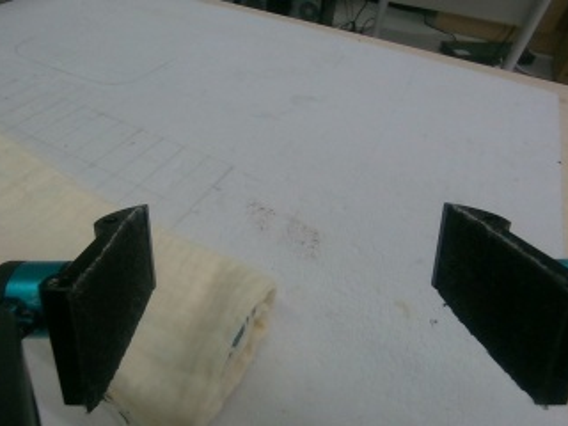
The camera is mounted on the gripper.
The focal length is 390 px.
Input: Is the point at x=135, y=382 more in the foreground than the point at x=519, y=39? Yes or no?
Output: yes
Input: How much distance separates the camera from the point at x=160, y=94? Tell me briefly.
Output: About 0.308 m from the camera.
Input: What's the length of the vector from the point at x=519, y=39 to the point at x=160, y=94? Answer in a sentence.
Output: My estimate is 1.793 m.
Input: Nearer to camera: the point at x=545, y=320, or the point at x=196, y=247? Answer in a sentence.
Output: It's the point at x=545, y=320.
